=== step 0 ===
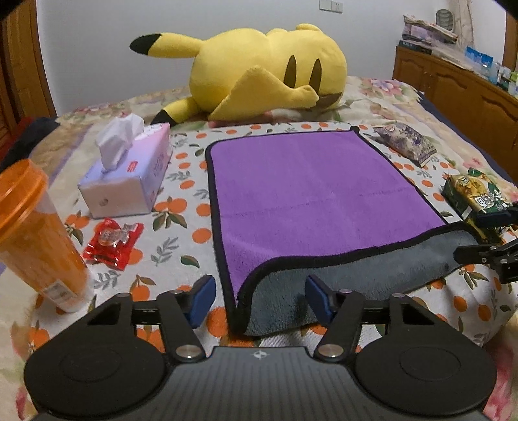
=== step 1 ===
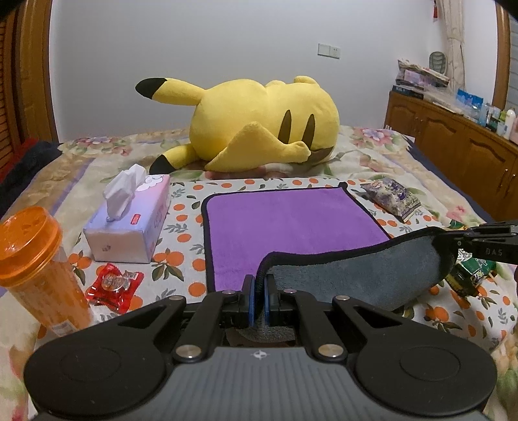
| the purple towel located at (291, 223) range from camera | 15.2 inches |
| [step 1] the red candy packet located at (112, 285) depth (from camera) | 9.5 inches |
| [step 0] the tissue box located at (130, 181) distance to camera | 9.4 inches |
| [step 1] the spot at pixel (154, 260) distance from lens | 11.9 inches |
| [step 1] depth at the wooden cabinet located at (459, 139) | 40.3 inches |
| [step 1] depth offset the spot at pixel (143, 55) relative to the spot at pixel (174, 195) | 27.4 inches |
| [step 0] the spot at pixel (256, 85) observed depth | 16.0 inches |
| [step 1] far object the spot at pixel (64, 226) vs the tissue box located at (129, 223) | the spot at pixel (64, 226) |
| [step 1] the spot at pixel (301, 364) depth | 2.2 inches |
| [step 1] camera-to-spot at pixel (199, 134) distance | 20.9 inches |
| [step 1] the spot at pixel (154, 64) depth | 47.2 inches |
